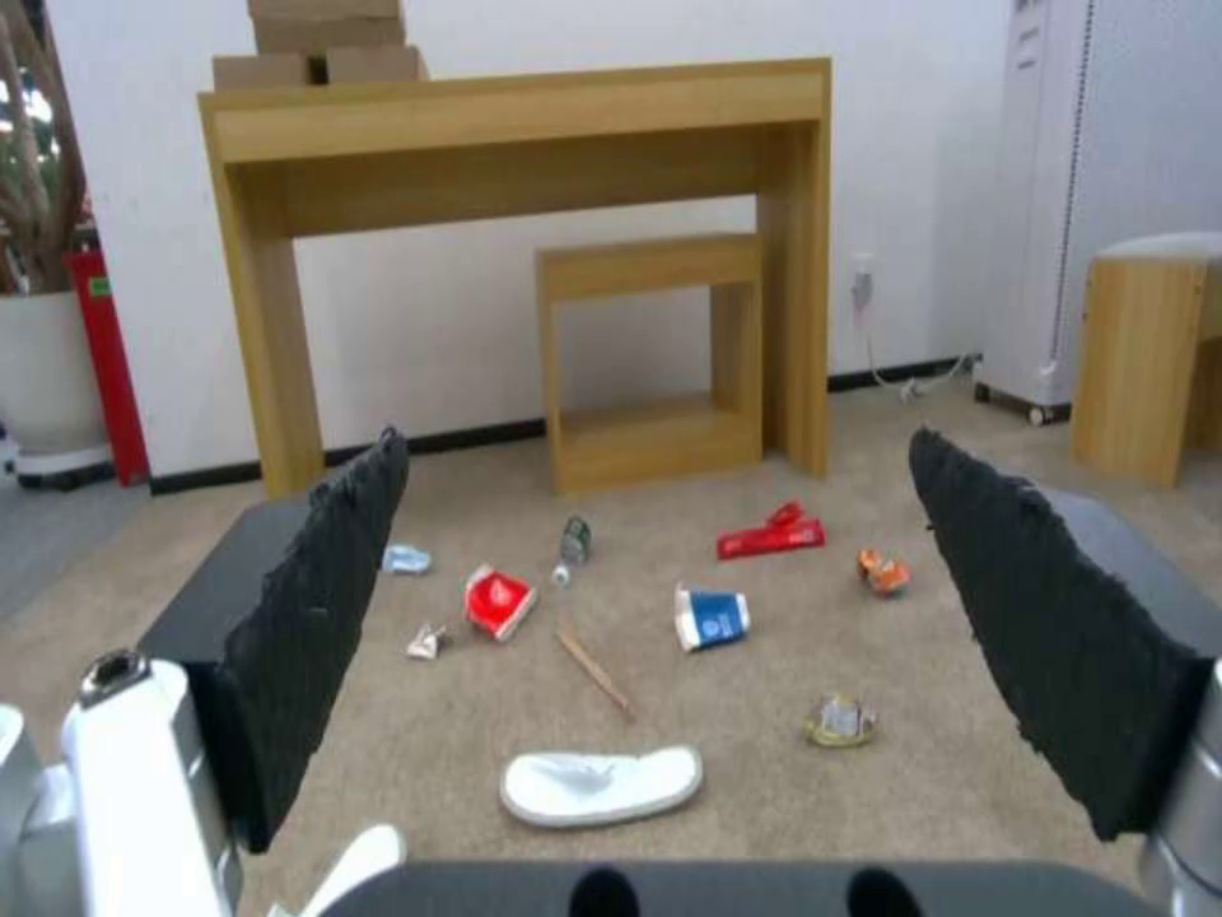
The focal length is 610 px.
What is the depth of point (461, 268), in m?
1.942
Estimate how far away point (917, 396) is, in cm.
210.9
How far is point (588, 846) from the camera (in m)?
0.733
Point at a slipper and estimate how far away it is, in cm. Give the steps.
Location: (554, 787)
Edge pixels: (500, 793), (699, 783)
Size in the image = sqrt((699 - 500)^2 + (793 - 783)^2) = 199 px
Real size ≈ 25.2 cm
Depth = focal length * real size / size in the image = 610 * 25.2 / 199 = 77.2 cm
